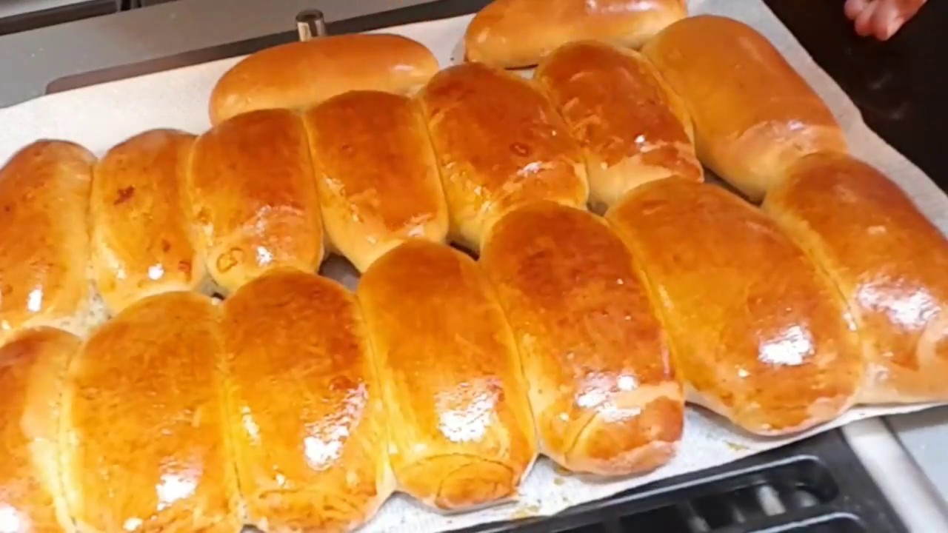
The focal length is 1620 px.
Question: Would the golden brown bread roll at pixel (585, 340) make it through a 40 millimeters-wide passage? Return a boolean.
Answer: false

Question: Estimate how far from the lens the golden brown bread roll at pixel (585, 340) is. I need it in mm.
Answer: 646 millimeters

